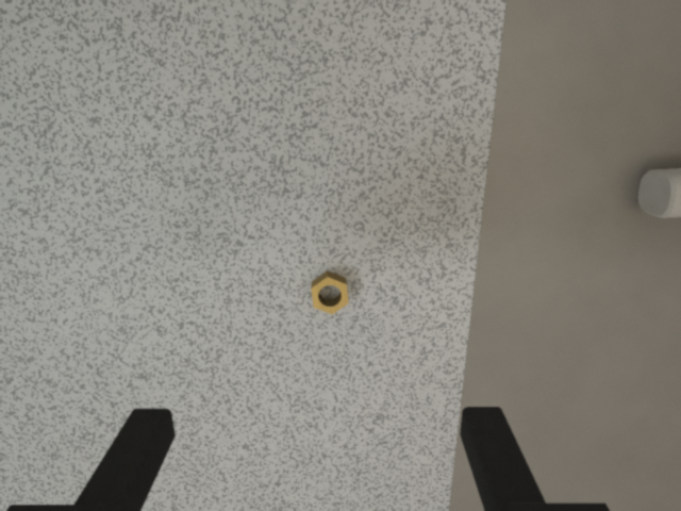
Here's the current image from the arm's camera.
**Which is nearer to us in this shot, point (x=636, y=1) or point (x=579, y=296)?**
Point (x=636, y=1)

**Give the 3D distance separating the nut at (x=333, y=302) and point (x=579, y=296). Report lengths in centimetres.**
About 14.1 cm

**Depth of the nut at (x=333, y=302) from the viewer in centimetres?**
About 26.6 cm

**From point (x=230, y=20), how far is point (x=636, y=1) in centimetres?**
About 19.2 cm

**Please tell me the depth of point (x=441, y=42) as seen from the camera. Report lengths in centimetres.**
About 23.1 cm

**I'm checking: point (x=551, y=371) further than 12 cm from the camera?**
Yep

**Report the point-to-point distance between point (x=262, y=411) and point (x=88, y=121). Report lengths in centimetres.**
About 18.6 cm

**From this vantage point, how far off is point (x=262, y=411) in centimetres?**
About 29.4 cm

